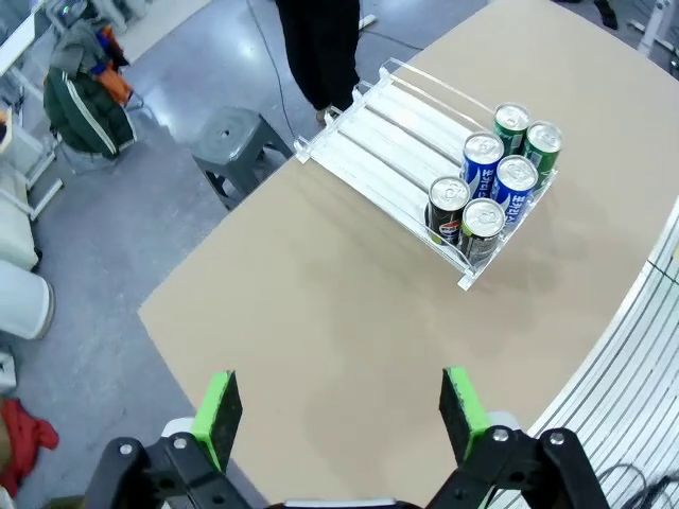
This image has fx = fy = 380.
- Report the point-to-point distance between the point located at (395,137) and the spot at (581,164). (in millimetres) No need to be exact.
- Straight-line distance, the point located at (395,137) to the spot at (581,164): 341 millimetres.
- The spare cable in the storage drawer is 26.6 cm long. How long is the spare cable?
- The spare cable is 26.6 cm long.
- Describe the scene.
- A clear and white rack holding several drink cans sits on a large tan tabletop. Black gripper parts with green pads reach in from the bottom edge. Around the table are a grey floor, a grey stool, a person's dark-clothed legs and assorted items on the left.
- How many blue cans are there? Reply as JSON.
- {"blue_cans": 2}
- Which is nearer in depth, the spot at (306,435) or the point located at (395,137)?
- Comparing the spot at (306,435) with the point located at (395,137), the nearer to the camera is the spot at (306,435).
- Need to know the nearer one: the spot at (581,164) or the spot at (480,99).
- The spot at (581,164) and the spot at (480,99) differ in depth, and the closer of them is the spot at (581,164).
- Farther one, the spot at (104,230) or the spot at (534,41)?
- Between the spot at (104,230) and the spot at (534,41), the greater distance from the camera belongs to the spot at (104,230).
